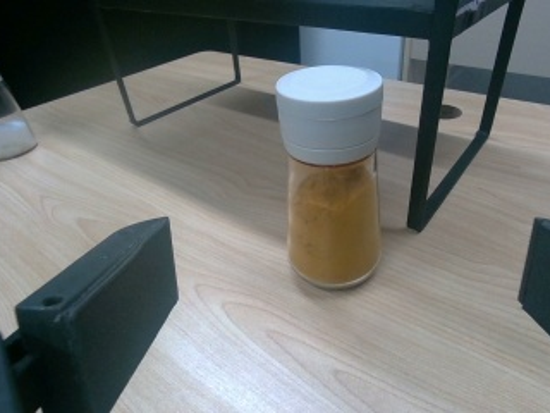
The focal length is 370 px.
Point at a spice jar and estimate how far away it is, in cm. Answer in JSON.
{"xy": [329, 95], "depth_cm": 20.2}
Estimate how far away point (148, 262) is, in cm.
7.9
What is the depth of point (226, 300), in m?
0.282
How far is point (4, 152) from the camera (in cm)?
47.6
